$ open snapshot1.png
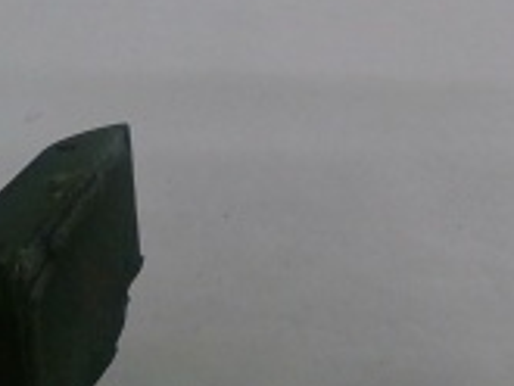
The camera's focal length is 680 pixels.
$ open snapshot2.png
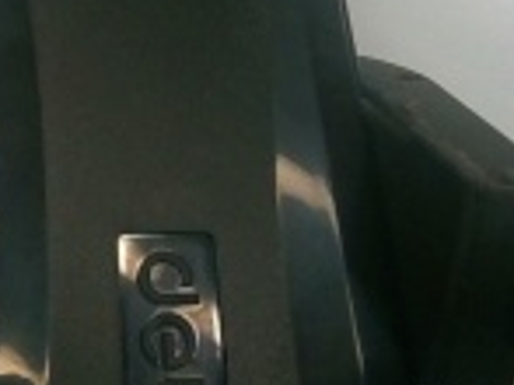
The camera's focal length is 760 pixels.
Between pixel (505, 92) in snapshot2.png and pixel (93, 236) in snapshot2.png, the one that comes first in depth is pixel (93, 236) in snapshot2.png.
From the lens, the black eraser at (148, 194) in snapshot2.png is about 3in away.
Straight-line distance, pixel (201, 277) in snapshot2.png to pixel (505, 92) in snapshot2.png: 3in.
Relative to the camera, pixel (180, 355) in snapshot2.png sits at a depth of 3in.
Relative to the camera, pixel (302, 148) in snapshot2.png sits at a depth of 3in.
